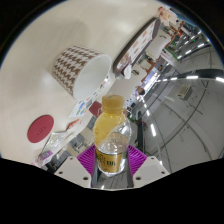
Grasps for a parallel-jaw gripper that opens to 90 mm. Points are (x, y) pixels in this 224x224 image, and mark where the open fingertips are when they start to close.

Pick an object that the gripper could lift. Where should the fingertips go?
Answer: [[65, 92], [96, 48]]

